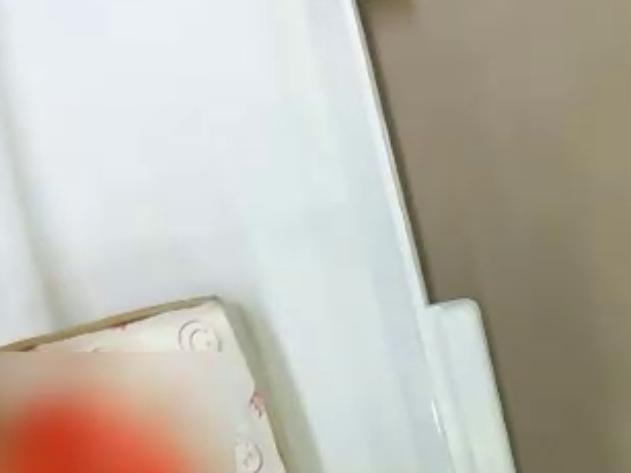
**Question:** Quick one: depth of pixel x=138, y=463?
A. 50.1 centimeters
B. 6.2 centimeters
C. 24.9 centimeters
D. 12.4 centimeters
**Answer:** C

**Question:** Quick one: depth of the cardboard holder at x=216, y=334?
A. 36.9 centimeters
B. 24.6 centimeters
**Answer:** B

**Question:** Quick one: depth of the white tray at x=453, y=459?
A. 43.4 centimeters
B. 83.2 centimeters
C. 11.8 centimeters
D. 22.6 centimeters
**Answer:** D

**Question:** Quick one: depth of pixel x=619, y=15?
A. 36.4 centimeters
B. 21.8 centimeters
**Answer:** B

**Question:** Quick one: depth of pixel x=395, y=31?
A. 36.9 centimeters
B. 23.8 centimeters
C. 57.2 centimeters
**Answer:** B

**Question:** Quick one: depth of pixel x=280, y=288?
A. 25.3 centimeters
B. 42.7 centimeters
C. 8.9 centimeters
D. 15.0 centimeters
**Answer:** A

